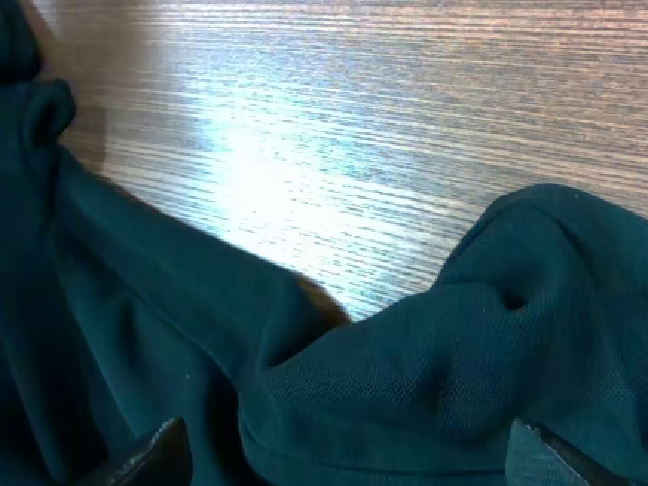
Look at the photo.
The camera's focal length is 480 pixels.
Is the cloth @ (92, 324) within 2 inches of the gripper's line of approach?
No
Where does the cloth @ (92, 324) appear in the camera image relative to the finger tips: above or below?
Above
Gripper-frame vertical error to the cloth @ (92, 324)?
1.4 inches down
